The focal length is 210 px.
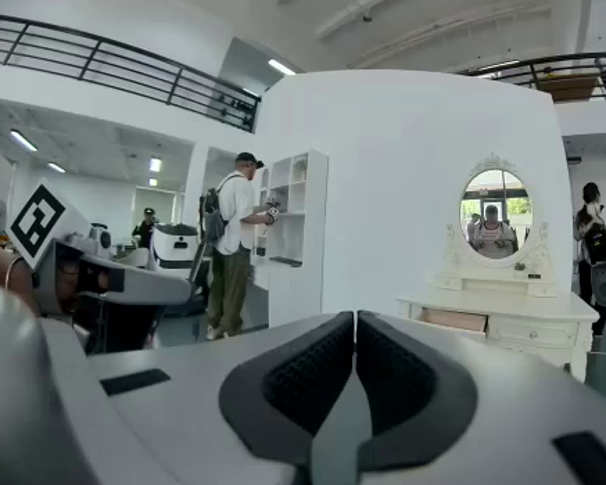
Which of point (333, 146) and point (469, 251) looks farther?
point (333, 146)

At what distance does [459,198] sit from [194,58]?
4586mm

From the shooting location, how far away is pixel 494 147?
86.5cm

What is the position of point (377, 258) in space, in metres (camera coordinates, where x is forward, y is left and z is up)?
(1.607, -0.590, -0.141)

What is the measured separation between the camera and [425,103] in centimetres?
121.0

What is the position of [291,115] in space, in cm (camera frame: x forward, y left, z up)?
(261.3, 22.7, 174.3)

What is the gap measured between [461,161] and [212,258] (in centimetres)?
206.1

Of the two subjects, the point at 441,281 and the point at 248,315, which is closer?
the point at 441,281

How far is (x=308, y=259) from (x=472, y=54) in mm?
6662

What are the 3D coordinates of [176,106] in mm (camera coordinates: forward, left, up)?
(2737, 2098, 1982)

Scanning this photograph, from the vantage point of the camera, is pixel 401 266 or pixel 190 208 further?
pixel 190 208

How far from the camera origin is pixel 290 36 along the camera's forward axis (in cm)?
365.1

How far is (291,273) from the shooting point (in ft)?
6.228

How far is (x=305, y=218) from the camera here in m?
1.945

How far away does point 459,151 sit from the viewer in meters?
1.053

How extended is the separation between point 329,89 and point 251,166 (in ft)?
4.474

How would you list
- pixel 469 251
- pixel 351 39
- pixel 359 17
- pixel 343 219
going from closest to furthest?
1. pixel 469 251
2. pixel 343 219
3. pixel 359 17
4. pixel 351 39

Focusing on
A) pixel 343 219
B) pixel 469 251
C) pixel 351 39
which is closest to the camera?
pixel 469 251

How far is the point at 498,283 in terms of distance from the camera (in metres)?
0.866

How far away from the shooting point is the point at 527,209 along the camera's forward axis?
75.0cm

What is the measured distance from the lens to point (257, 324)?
1.926 metres

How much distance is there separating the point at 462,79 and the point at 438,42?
4.846m

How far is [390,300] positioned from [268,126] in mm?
3099
